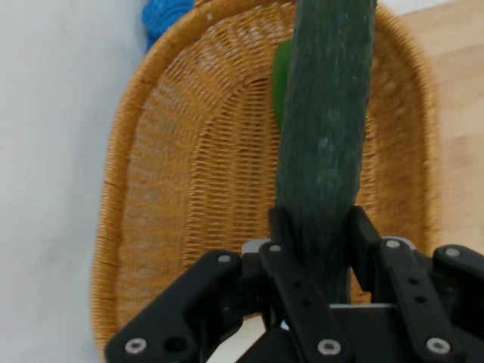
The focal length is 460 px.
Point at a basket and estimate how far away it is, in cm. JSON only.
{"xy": [192, 164], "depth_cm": 44.7}
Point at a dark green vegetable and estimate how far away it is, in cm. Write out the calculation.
Position in the image: (328, 87)
Endpoints: (280, 144), (362, 152)
Span in the image = √((362 − 280)² + (152 − 144)²) = 82 px
True span ≈ 3.4 cm
Depth = focal length × true span ÷ span in the image = 460 × 3.4 ÷ 82 = 19.1 cm
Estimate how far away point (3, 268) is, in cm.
48.0
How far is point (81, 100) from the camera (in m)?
0.545
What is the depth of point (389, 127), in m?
0.378
